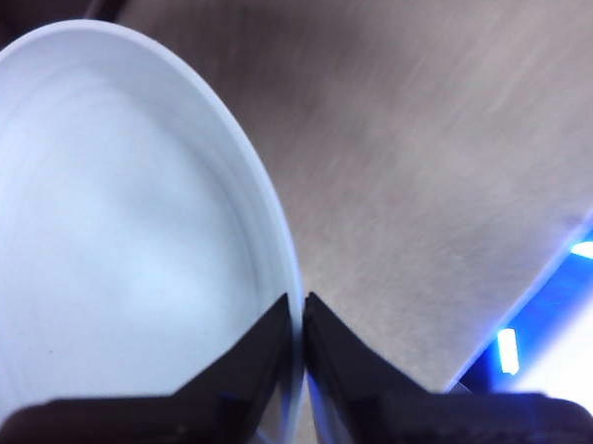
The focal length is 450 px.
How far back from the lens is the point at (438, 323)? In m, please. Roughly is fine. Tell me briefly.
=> The depth is 0.29 metres.
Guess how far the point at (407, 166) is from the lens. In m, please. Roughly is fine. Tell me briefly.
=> About 0.29 metres from the camera.
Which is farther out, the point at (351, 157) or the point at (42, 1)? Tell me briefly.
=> That would be the point at (42, 1).
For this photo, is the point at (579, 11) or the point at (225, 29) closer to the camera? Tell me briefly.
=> The point at (579, 11) is closest.
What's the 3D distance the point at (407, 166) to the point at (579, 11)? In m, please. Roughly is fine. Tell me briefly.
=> Somewhere around 0.13 metres.
